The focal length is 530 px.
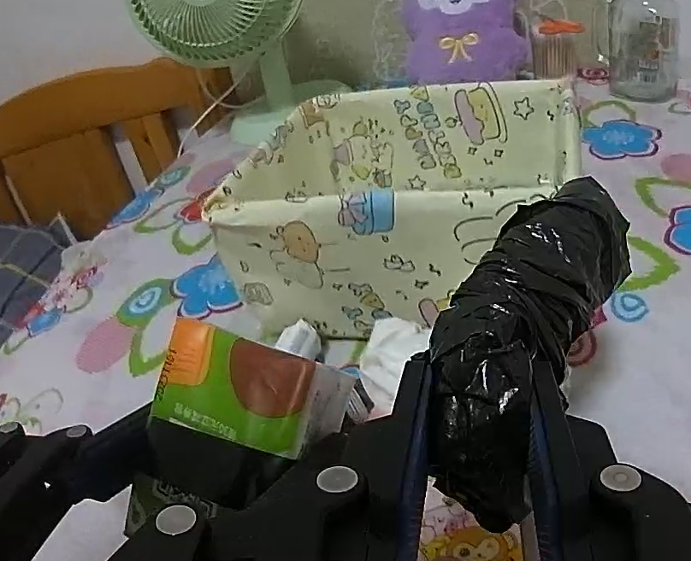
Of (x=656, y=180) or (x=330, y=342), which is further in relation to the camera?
(x=656, y=180)

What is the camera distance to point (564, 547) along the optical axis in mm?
64

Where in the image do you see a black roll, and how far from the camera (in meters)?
(530, 283), 0.123 meters

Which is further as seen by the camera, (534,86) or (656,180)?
(656,180)

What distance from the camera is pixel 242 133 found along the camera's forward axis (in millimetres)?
645

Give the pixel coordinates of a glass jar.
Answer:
(641, 49)

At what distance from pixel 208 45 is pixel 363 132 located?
0.26 metres

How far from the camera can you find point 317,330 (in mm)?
315

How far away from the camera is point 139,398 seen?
32.6 cm

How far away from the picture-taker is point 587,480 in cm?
7.4

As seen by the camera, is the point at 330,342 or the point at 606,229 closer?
the point at 606,229

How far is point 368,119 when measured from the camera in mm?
375

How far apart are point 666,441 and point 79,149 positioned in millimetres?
1049

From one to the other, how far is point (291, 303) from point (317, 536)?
0.24 metres

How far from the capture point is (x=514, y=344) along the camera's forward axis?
110mm

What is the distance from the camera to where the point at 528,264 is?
5.04 inches

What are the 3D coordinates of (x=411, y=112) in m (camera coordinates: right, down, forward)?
(0.044, -0.119, 0.358)

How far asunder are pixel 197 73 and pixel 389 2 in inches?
12.29

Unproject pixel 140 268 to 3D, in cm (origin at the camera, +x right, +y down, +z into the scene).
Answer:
(-19.0, -0.8, 45.9)
